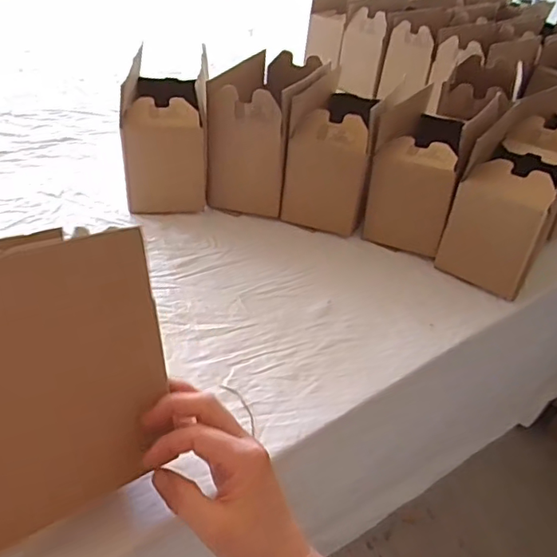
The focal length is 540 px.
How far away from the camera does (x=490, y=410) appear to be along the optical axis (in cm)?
111.2

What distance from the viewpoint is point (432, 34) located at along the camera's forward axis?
1117mm

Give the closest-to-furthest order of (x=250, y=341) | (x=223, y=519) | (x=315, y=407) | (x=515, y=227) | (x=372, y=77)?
(x=223, y=519)
(x=315, y=407)
(x=250, y=341)
(x=515, y=227)
(x=372, y=77)

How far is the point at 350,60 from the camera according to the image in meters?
1.261

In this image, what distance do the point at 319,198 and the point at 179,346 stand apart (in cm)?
31.3

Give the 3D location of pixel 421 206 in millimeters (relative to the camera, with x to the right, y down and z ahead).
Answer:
(192, -97, 741)

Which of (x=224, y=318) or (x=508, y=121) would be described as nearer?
(x=224, y=318)

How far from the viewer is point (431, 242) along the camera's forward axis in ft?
2.474

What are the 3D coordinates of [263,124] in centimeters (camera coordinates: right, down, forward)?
(-2.0, -20.5, 71.7)

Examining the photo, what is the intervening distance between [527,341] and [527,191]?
54.0cm

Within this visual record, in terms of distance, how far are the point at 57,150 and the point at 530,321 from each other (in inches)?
36.70

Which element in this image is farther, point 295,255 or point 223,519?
point 295,255

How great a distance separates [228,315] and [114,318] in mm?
258

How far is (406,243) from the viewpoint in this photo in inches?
30.48

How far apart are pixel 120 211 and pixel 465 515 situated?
1.007 m

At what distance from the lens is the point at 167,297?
63.7 cm

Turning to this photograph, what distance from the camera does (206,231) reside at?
75.9 centimetres

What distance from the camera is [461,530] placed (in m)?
1.222

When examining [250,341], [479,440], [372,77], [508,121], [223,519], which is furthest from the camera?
[372,77]

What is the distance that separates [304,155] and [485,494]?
96.2 cm

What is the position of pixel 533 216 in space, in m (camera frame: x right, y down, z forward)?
(0.300, -0.074, 0.659)

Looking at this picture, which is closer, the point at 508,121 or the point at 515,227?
the point at 515,227

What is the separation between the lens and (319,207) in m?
0.777
